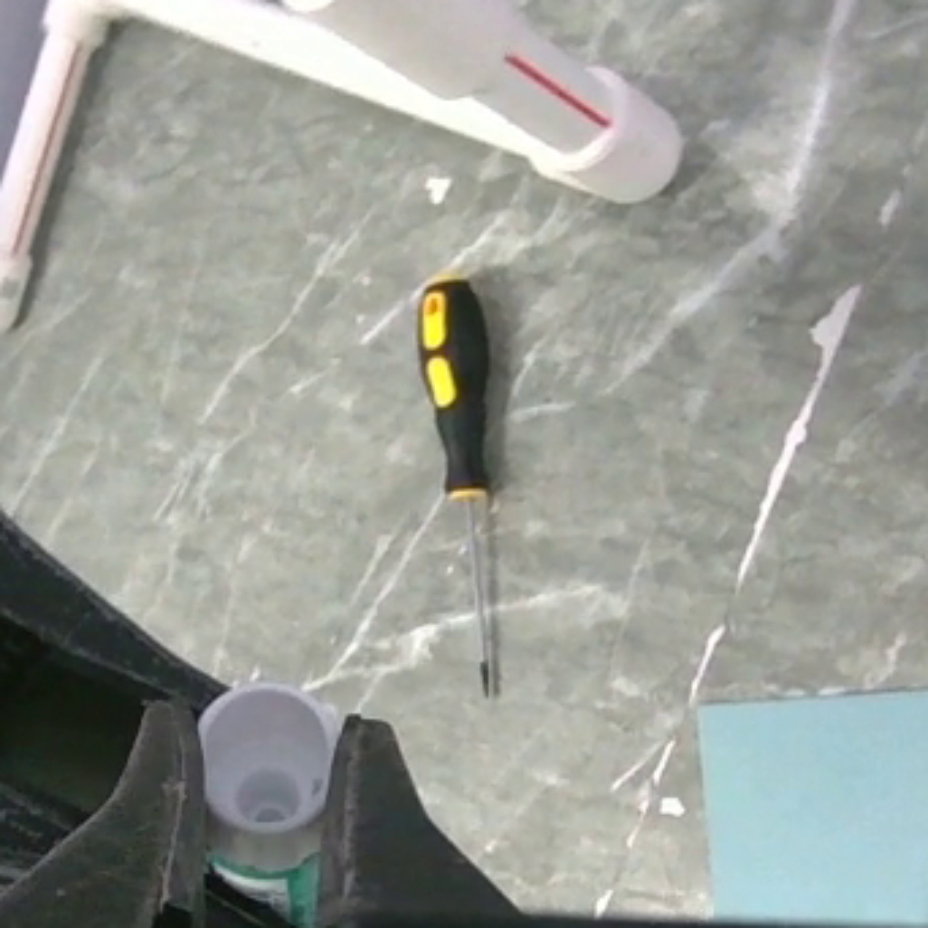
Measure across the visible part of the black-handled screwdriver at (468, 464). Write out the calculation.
Physical size: about 15.5 cm
Opposite edges: (445, 278), (496, 687)
Apparent size = sqrt((496 - 445)^2 + (687 - 278)^2) = 412 px
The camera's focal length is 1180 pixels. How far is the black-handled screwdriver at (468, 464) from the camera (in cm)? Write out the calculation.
Distance from the camera = focal length * physical size / apparent size = 1180 * 15.5 / 412 = 44.4 cm
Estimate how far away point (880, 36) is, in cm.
36.4
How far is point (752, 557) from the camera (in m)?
0.382
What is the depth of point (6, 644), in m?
0.158
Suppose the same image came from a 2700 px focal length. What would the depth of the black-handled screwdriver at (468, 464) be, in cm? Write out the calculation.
Distance from the camera = focal length * physical size / apparent size = 2700 * 15.5 / 412 = 101.6 cm
